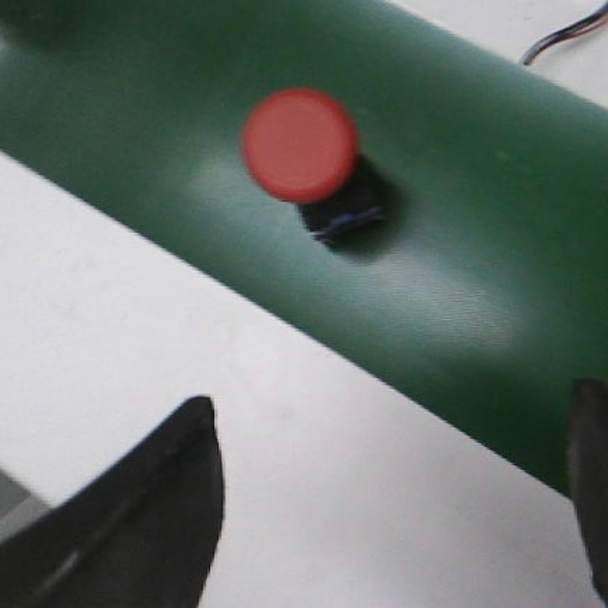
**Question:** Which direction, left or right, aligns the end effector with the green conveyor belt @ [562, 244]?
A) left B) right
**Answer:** B

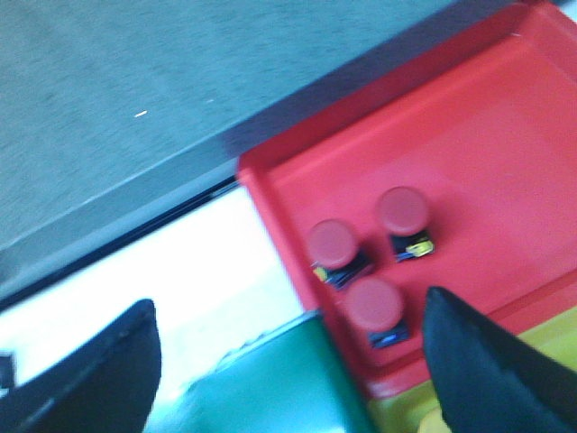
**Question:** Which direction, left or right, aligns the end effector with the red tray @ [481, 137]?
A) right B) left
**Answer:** A

